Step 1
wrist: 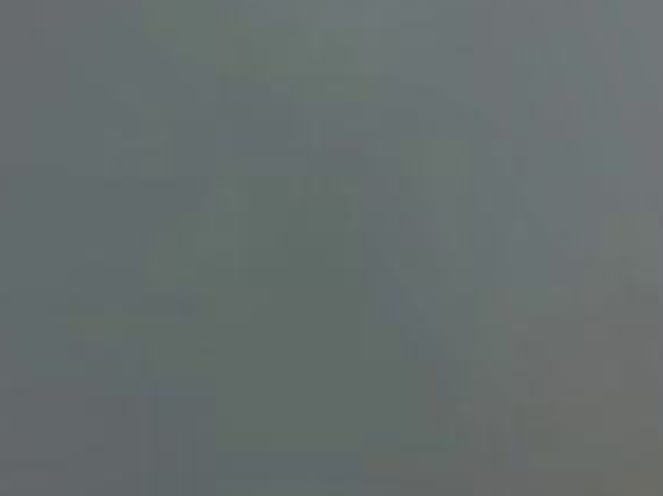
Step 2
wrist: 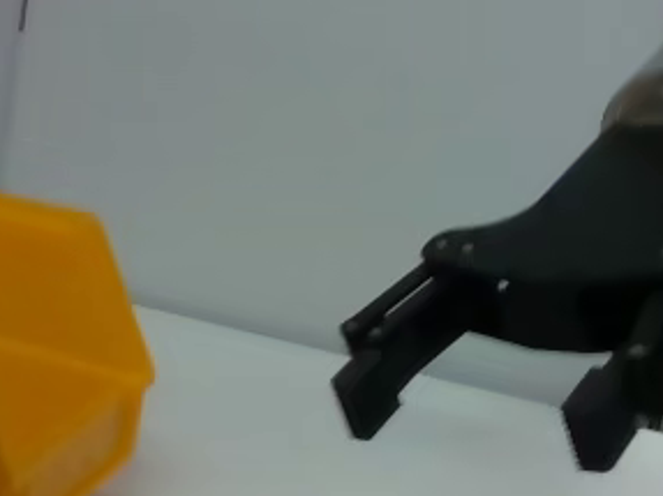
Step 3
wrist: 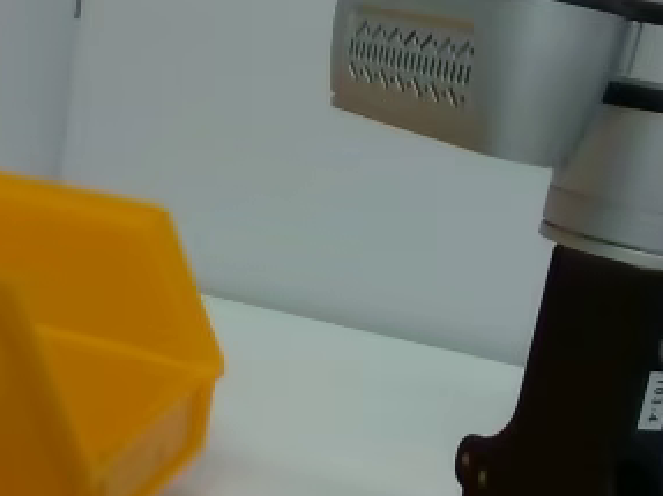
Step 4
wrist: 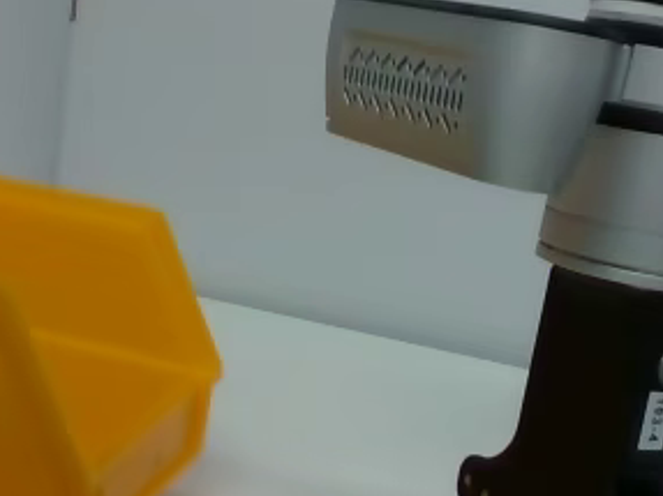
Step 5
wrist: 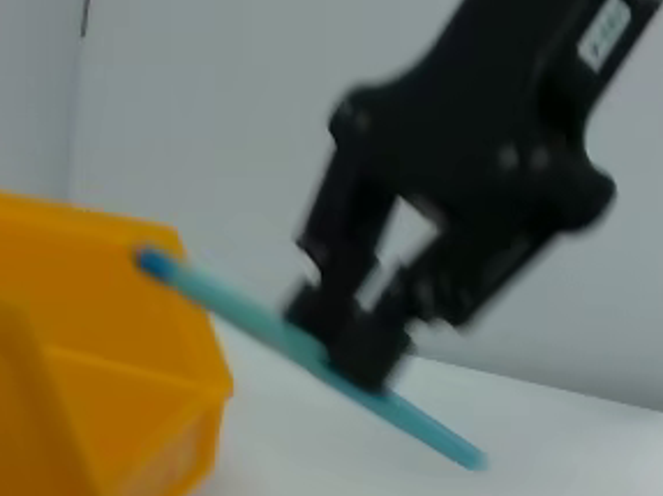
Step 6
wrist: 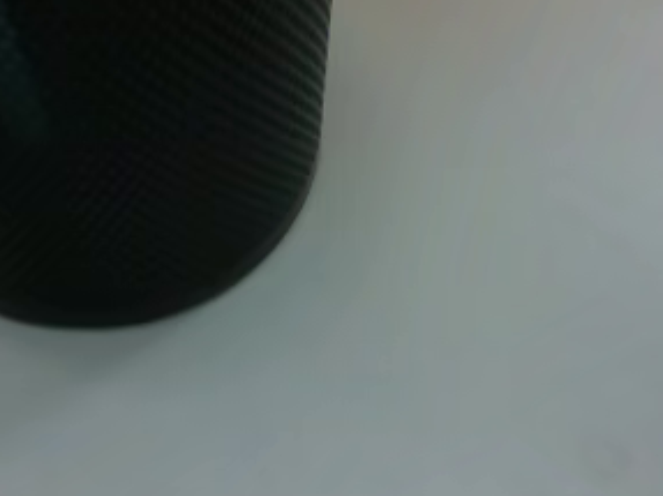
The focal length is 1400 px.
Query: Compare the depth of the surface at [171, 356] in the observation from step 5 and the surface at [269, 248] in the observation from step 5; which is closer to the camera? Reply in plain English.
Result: The surface at [171, 356] in the observation from step 5.
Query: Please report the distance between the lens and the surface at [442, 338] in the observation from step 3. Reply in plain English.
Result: Maybe 869 millimeters.
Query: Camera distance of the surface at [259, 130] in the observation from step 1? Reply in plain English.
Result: The surface at [259, 130] in the observation from step 1 sits about 448 millimeters away.
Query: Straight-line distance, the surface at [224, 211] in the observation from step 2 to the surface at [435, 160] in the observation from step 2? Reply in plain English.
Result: Estimated: 135 millimeters.
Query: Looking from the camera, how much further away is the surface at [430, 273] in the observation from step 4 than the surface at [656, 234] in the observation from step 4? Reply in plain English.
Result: 479 millimeters, approximately.
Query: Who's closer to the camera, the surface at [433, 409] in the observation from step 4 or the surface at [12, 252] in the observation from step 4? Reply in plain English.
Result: The closer one is the surface at [12, 252] in the observation from step 4.
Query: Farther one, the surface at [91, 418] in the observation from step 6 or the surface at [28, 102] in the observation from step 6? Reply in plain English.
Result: The more distant is the surface at [91, 418] in the observation from step 6.
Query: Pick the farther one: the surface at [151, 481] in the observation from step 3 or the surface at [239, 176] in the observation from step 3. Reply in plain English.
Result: The surface at [239, 176] in the observation from step 3, I'd say.
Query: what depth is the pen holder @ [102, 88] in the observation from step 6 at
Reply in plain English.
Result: It's about 180 millimeters away.
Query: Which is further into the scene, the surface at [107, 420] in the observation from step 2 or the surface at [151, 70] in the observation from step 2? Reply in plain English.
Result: It's the surface at [151, 70] in the observation from step 2.
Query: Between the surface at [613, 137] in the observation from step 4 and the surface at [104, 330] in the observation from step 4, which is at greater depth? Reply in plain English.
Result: The surface at [104, 330] in the observation from step 4, it's more distant.
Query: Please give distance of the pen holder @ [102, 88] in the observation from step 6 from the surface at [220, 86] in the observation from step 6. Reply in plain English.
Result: Somewhere around 19 millimeters.
